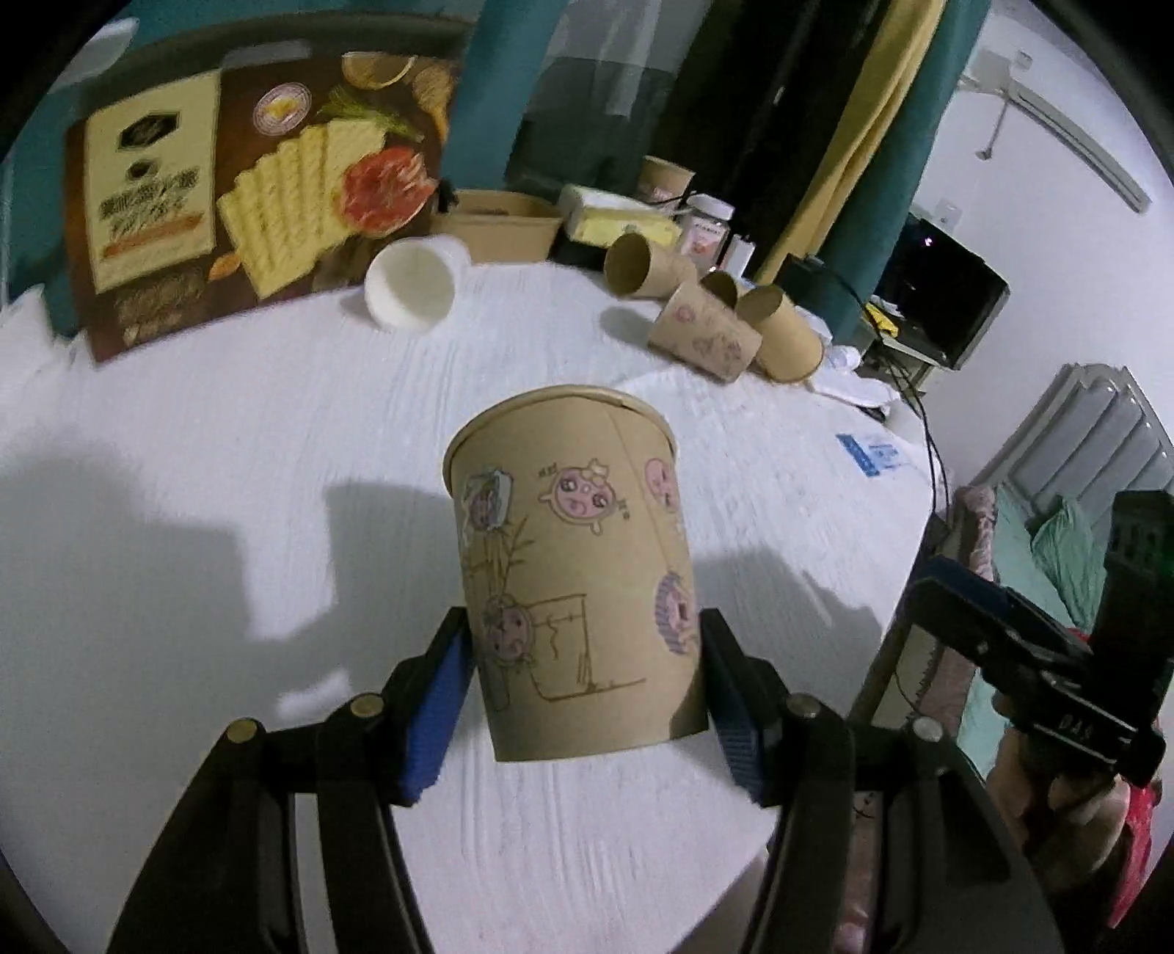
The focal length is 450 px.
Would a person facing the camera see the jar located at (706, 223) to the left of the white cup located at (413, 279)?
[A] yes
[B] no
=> A
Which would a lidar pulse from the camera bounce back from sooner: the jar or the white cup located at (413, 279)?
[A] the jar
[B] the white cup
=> B
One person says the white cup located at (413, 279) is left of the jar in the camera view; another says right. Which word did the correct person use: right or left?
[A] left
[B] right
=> A
